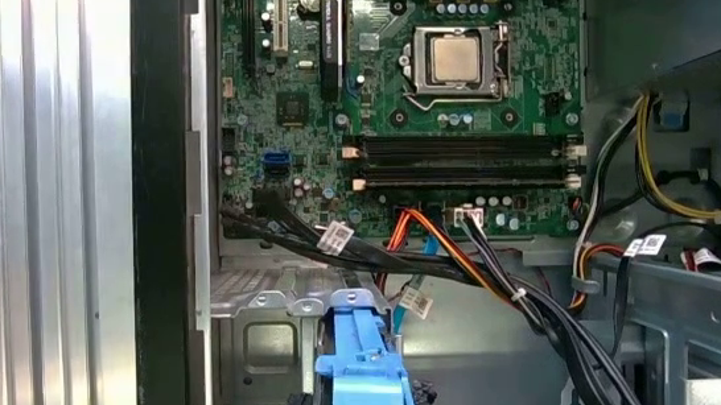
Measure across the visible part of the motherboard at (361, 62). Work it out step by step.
Actual size ≈ 24.2 cm
Opposite edges: (222, 62), (579, 62)
Apparent size = 579 - 222 = 357 px
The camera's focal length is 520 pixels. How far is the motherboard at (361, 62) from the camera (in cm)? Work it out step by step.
Depth = focal length * actual size / apparent size = 520 * 24.2 / 357 = 35.2 cm
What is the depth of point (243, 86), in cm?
34.8
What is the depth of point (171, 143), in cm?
19.0
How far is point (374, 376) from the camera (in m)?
0.133
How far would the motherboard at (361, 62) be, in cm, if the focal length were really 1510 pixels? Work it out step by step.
Depth = focal length * actual size / apparent size = 1510 * 24.2 / 357 = 102.4 cm
